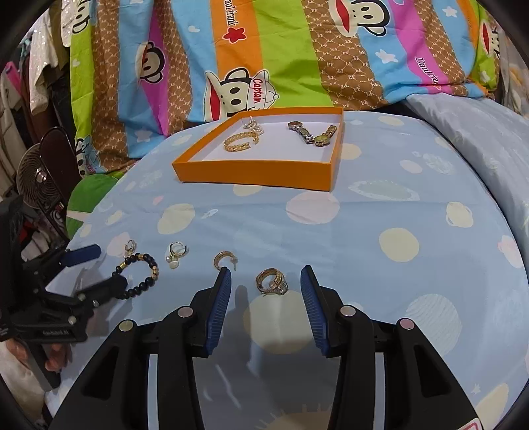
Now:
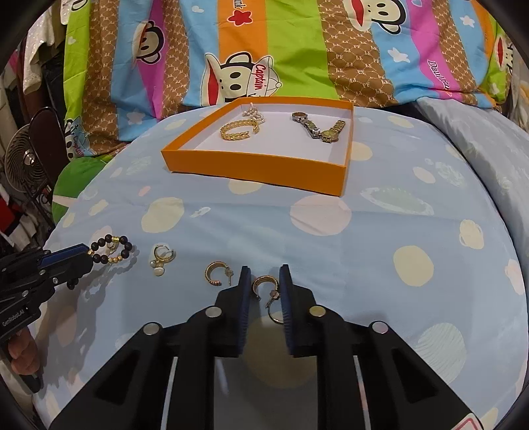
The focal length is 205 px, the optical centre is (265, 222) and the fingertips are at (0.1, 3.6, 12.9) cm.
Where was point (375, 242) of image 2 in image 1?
[362, 227]
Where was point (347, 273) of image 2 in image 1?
[335, 253]
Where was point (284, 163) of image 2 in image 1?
[281, 167]
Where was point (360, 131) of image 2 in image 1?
[350, 133]
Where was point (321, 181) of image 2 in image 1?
[312, 179]
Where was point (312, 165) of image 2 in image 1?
[303, 165]
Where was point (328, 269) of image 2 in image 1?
[318, 251]
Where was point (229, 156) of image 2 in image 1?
[232, 165]
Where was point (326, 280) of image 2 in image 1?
[318, 261]
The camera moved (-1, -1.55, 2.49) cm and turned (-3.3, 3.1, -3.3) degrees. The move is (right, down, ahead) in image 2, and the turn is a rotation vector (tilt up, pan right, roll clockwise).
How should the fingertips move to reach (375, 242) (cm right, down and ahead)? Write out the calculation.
Same point in image 1: (362, 227)
Lens distortion: too large to triangulate
Estimated depth ≈ 13.5 cm
Right of the camera ≈ 8.1 cm
Down from the camera ≈ 1.5 cm
From the fingertips = (right, down, depth) − fingertips = (8.1, 1.5, 13.5) − (0.1, 3.6, 12.9) = (8.0, -2.1, 0.6) cm
Between the fingers? no
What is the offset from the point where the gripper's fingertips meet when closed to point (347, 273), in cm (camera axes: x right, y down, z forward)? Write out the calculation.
Same point in image 1: (335, 253)
Lens distortion: small
With the camera's turn undone = (335, 253) rotated by (3.3, -3.1, 3.3) degrees = (321, 244)
Shift in y = 244 − 273 = -29 px
Pixels from centre = 244 − 222 = 22 px
Depth = (focal length × move down − pixels from centre × move ahead) / shift = (205 × (-1.55) − 22 × 2.49) / (-29) = (-317.75 − 54.78) / (-29) = -372.53 / (-29) = 12.8 cm
Right of the camera ≈ 5.6 cm
Down from the camera ≈ 3.4 cm
From the fingertips = (right, down, depth) − fingertips = (5.6, 3.4, 12.8) − (0.1, 3.6, 12.9) = (5.5, -0.2, -0.1) cm
Between the fingers? no
